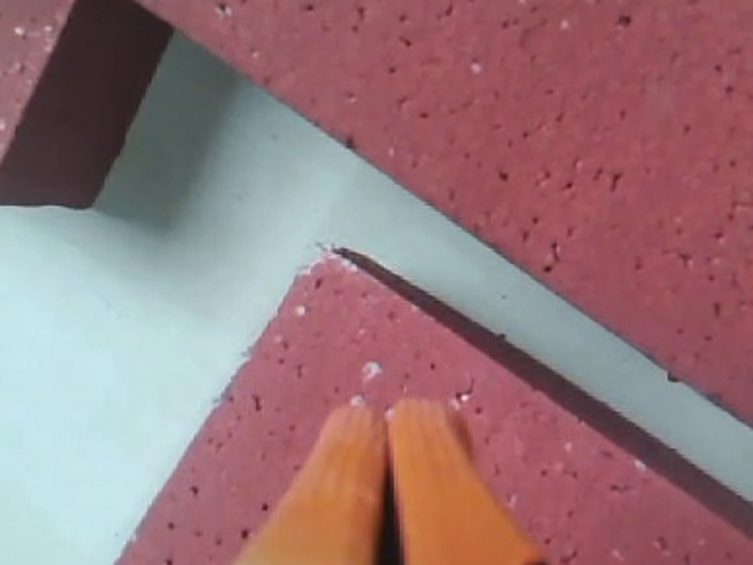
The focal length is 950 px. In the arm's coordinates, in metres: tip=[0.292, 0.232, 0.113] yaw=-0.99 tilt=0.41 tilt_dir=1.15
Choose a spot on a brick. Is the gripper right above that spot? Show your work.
Brick: at (674, 558)
Where the gripper would land: (471, 375)
Gap right in the image ≈ 0.040 m
Gap up in the image ≈ -0.034 m
Image right, in the arm's axes = (cos(yaw), sin(yaw)) = (cos(-0.99), sin(-0.99)) = (0.549, -0.836)
Image up, in the arm's axes = (-sin(yaw), cos(yaw)) = (0.836, 0.549)
Move = gap right × image right + gap up × image up = 0.040 × (0.549, -0.836) + (-0.034) × (0.836, 0.549) = (-0.006, -0.052) m
Goal = tip + move = (0.292, 0.232) + (-0.006, -0.052) = (0.286, 0.180) m
Distance to move = √((-0.006)² + (-0.052)²) = 0.052 m
Lined up (within 0.02 m)? 0.052 ≥ 0.02, so no
